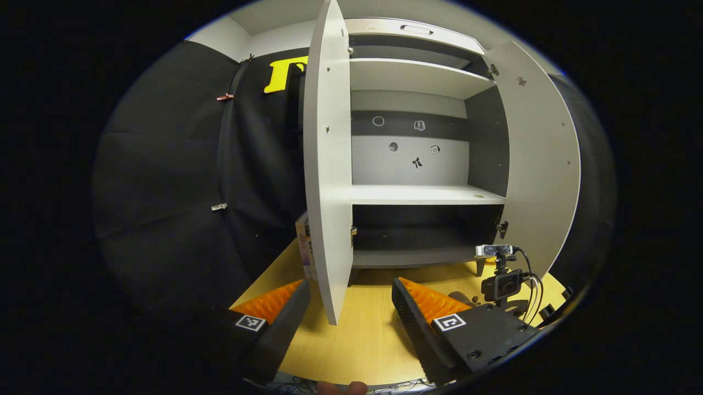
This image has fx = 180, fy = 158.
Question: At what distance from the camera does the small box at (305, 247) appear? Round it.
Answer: about 56 centimetres

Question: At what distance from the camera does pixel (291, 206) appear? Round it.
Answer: about 93 centimetres

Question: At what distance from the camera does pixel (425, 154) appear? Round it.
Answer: about 64 centimetres

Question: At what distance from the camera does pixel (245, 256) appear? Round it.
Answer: about 86 centimetres

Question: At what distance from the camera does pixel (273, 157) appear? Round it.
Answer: about 87 centimetres

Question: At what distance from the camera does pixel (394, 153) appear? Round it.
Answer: about 65 centimetres

